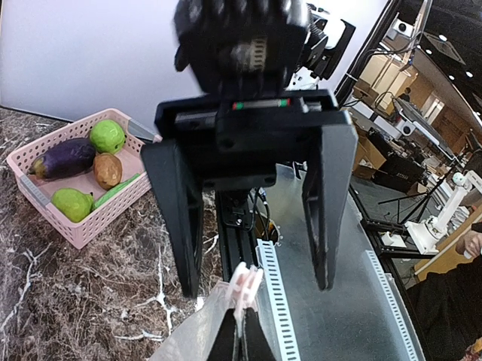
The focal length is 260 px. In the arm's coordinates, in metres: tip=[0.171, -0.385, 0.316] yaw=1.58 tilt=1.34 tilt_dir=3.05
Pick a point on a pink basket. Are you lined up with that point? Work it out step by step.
Pink basket: pixel (79, 233)
Going straight down, the gripper lands: below the image
Error right in the image ~ -0.153 m
Error up in the image ~ 0.175 m
Image right, in the arm's axes = (cos(yaw), sin(yaw)) = (cos(1.58), sin(1.58)) = (-0.009, 1.000)
Image up, in the arm's axes = (-sin(yaw), cos(yaw)) = (-1.000, -0.009)
Move = error right * image right + error up * image up = -0.153 * (-0.009, 1.000) + 0.175 * (-1.000, -0.009) = (-0.174, -0.155) m
New position = tip + move = (0.171, -0.385) + (-0.174, -0.155) = (-0.003, -0.540) m
Distance to move = sqrt((-0.174)**2 + (-0.155)**2) = 0.233 m
Lined up (within 0.02 m)? 0.233 >= 0.02, so no
